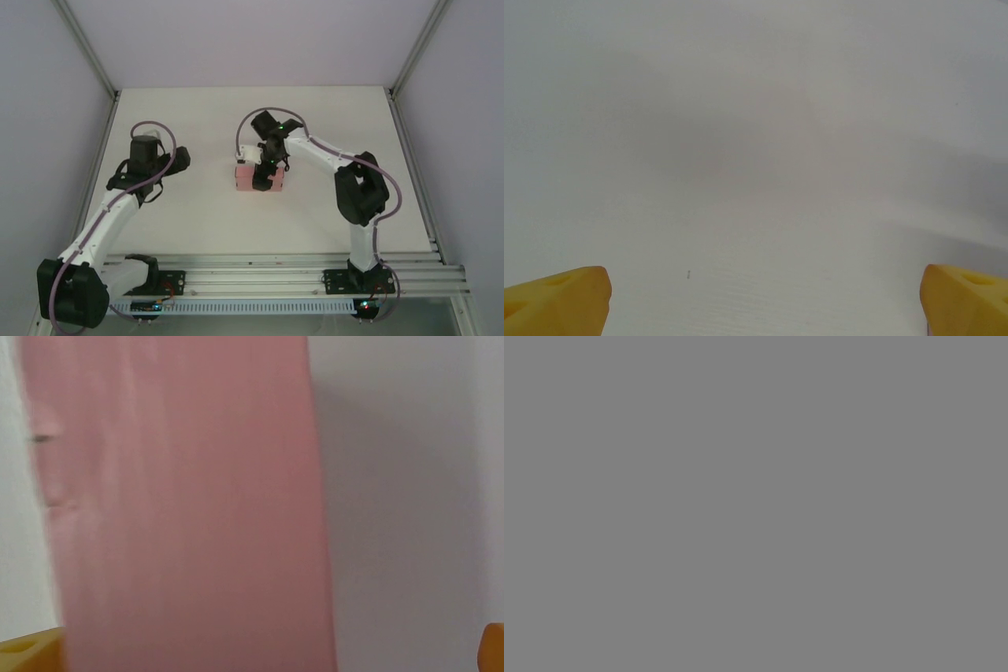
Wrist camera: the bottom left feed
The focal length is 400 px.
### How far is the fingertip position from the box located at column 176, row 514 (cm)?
4.7

